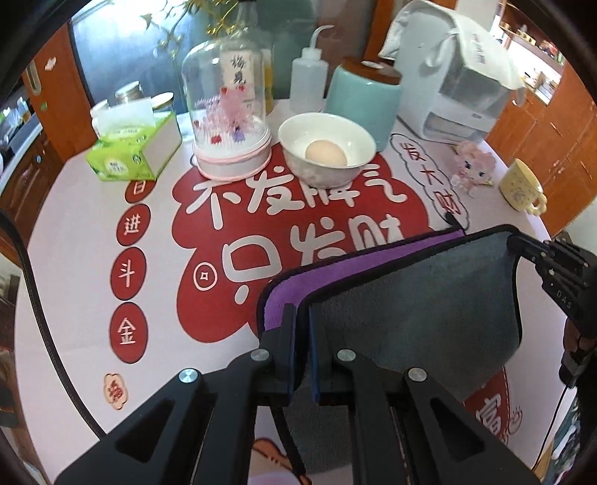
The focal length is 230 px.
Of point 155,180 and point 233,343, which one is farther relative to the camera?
point 155,180

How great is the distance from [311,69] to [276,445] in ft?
1.577

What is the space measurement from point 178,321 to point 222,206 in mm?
137

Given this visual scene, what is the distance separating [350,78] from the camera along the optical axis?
22.2 cm

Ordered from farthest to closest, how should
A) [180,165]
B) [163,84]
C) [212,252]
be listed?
[163,84] → [180,165] → [212,252]

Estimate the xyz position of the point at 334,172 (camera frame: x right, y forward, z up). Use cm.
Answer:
(3.8, 22.3, 8.2)

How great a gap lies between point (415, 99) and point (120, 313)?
55.3cm

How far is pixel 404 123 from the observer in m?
0.394

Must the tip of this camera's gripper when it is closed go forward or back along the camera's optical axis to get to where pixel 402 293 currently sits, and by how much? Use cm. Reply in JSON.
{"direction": "forward", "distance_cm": 2.1}

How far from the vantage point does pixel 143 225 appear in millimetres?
234

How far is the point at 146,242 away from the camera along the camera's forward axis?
0.224 m

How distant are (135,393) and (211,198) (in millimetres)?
235

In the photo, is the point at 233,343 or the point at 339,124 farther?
the point at 339,124

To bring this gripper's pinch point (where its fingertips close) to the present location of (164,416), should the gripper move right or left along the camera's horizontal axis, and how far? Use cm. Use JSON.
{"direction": "left", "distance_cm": 4.1}

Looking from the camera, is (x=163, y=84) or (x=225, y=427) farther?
(x=163, y=84)

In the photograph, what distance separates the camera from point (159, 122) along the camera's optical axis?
23.5cm

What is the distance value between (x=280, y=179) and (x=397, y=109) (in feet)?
0.654

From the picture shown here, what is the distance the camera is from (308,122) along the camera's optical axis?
25.6 cm

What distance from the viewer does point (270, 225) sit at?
24.6 centimetres

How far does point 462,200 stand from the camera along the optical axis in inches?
11.89

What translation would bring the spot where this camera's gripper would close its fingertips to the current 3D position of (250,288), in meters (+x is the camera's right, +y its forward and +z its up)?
(-0.043, 0.082, 0.001)

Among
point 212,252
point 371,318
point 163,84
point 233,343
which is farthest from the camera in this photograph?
point 163,84

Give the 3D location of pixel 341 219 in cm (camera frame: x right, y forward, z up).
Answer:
(5.1, 25.8, 3.9)

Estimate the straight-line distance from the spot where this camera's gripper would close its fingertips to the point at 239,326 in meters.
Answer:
0.088

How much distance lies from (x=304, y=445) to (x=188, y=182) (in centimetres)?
31.1

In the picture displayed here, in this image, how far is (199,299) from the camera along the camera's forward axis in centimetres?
20.2

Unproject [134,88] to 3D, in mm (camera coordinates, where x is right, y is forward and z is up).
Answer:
(-267, 229, 269)
